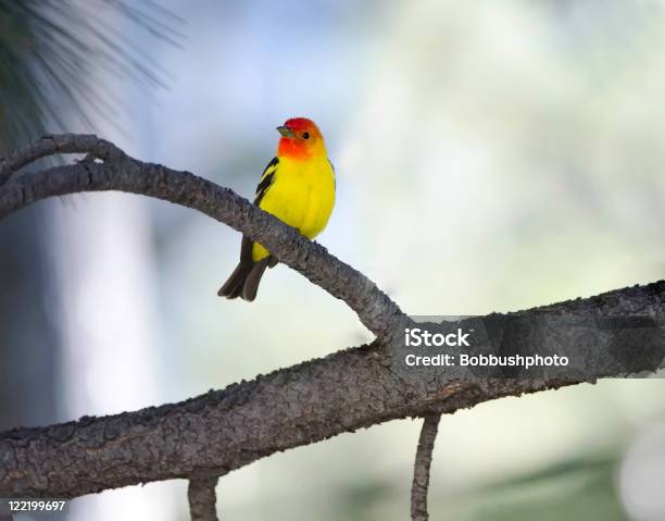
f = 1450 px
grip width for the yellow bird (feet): 0.2
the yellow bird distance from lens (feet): 4.0
